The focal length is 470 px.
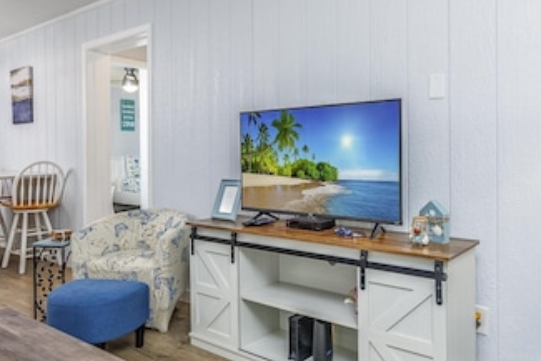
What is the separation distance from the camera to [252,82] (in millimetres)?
2982

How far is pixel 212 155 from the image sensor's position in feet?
10.6

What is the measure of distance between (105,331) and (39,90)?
331cm

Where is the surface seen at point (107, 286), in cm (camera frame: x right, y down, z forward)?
(-93, 60, 261)

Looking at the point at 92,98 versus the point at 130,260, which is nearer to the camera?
the point at 130,260

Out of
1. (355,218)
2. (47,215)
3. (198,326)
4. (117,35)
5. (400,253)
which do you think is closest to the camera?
(400,253)

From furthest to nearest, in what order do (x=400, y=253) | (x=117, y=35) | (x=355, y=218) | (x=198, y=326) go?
(x=117, y=35), (x=198, y=326), (x=355, y=218), (x=400, y=253)

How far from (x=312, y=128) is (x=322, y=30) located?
61 centimetres

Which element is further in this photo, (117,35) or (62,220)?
(62,220)

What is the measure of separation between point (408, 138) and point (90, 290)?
6.17ft

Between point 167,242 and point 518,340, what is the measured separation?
1933mm

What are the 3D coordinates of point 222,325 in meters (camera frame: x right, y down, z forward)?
(-0.27, 0.80, 2.59)

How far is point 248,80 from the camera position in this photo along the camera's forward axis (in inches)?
118

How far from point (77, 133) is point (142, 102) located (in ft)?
8.93

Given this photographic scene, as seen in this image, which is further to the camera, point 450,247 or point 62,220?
point 62,220

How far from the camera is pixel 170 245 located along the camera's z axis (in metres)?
2.90

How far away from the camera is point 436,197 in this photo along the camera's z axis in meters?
2.28

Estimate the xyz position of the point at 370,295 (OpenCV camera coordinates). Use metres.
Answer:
(0.43, 0.49, 2.03)

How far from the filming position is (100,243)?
3.13 metres

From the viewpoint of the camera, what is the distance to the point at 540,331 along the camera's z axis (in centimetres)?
205

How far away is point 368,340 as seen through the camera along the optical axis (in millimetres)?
2033

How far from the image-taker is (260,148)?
2.71m

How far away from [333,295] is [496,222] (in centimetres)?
88
